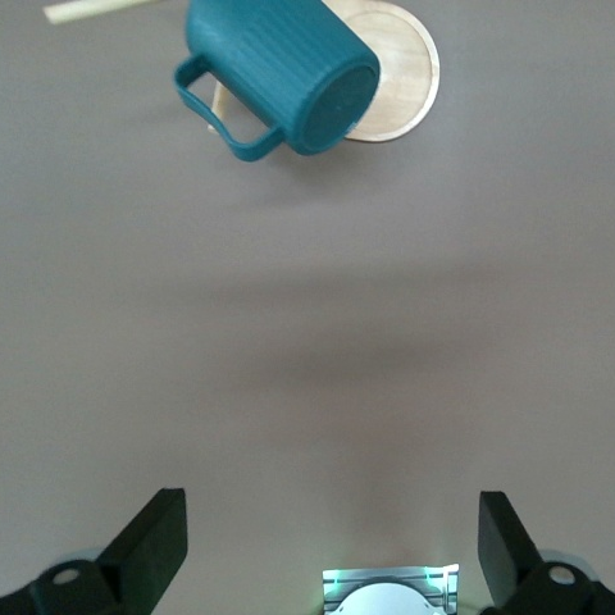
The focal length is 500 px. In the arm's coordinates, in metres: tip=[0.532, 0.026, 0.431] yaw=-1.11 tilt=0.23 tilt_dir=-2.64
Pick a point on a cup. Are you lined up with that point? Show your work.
Cup: pixel (283, 72)
Spot straight below the gripper: (352, 251)
Offset right in the picture ≈ -0.030 m
Offset up in the picture ≈ 0.153 m
Picture right, in the arm's axes = (cos(yaw), sin(yaw)) = (cos(-1.11), sin(-1.11)) = (0.445, -0.896)
Picture up, in the arm's axes = (-sin(yaw), cos(yaw)) = (0.896, 0.445)
Move = offset right × picture right + offset up × picture up = -0.030 × (0.445, -0.896) + 0.153 × (0.896, 0.445) = (0.124, 0.095) m
New position = tip + move = (0.532, 0.026) + (0.124, 0.095) = (0.656, 0.121) m
Length of the move = √(0.124² + 0.095²) = 0.156 m
Lined up (within 0.02 m)? 0.156 ≥ 0.02, so no
